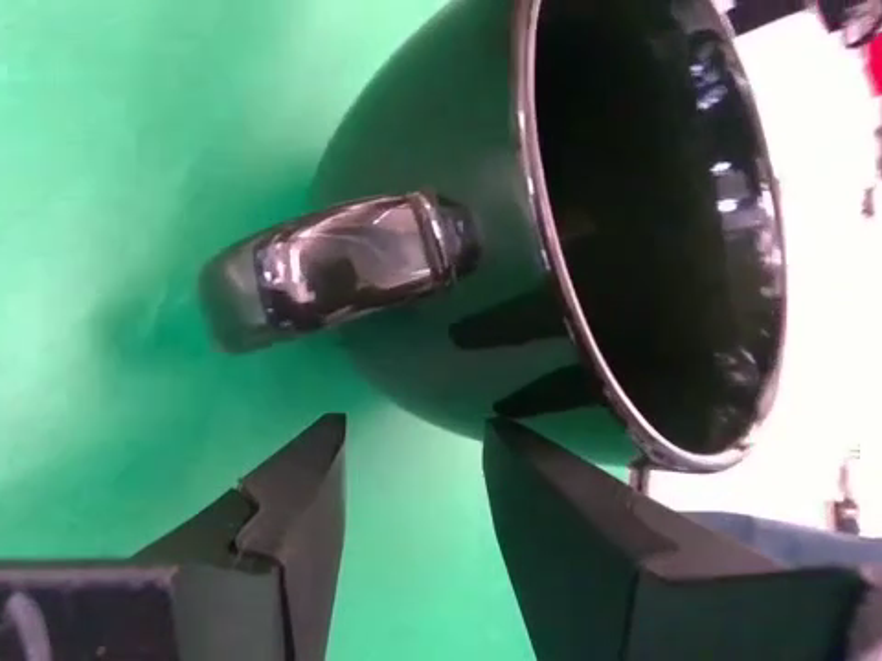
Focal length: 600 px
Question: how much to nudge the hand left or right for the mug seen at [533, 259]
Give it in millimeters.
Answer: right: 15

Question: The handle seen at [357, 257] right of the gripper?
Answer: nope

